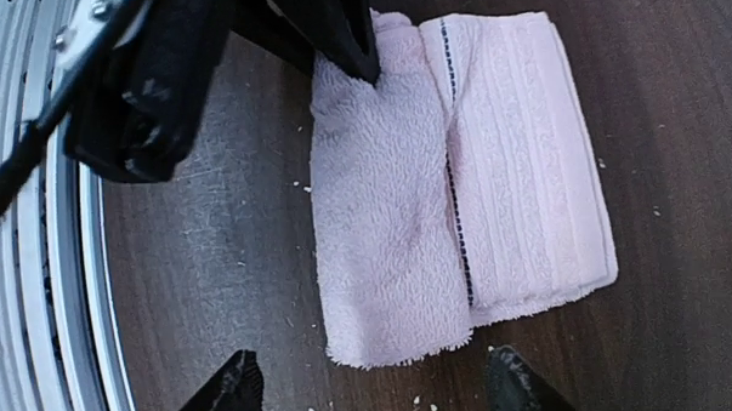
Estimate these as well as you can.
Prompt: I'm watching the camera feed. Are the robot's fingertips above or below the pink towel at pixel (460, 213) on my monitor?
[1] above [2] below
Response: 2

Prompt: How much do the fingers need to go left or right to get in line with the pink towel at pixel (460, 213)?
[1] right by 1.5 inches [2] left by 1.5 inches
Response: 1

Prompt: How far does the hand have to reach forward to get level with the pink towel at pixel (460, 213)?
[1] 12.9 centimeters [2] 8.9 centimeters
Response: 2

